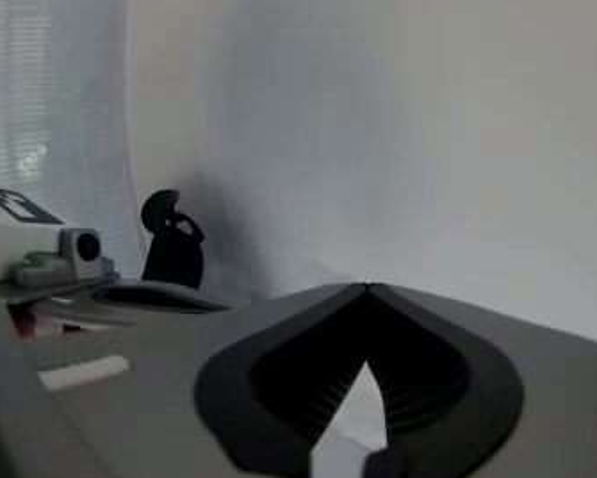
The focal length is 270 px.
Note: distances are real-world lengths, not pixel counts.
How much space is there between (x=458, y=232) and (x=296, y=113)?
356 millimetres

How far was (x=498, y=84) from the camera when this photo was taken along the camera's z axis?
180 millimetres

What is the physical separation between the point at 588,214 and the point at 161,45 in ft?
4.515

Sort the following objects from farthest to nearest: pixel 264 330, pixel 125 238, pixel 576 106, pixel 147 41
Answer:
1. pixel 125 238
2. pixel 147 41
3. pixel 576 106
4. pixel 264 330

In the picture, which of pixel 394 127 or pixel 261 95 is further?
pixel 261 95

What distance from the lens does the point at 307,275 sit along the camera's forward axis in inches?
25.20

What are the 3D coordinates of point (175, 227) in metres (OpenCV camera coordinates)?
(-0.401, -0.024, 0.898)

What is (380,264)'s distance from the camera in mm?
424

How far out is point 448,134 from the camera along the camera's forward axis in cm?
24.9

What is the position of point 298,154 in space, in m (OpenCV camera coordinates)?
(-0.004, -0.161, 0.508)

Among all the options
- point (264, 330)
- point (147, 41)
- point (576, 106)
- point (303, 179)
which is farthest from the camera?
point (147, 41)

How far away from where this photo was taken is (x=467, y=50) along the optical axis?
0.618 feet

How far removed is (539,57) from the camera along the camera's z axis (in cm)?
13.7

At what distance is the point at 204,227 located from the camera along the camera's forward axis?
1.228m

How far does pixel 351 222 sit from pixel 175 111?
3.226 ft

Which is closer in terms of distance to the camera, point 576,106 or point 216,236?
point 576,106

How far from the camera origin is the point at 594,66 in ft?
0.335

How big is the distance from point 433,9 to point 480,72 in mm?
95

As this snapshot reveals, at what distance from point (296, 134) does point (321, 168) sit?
3.63 inches

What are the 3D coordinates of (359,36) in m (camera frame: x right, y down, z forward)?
(0.073, -0.275, 0.294)

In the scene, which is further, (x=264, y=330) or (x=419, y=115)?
(x=419, y=115)

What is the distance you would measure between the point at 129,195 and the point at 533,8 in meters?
1.336

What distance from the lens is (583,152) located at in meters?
0.142
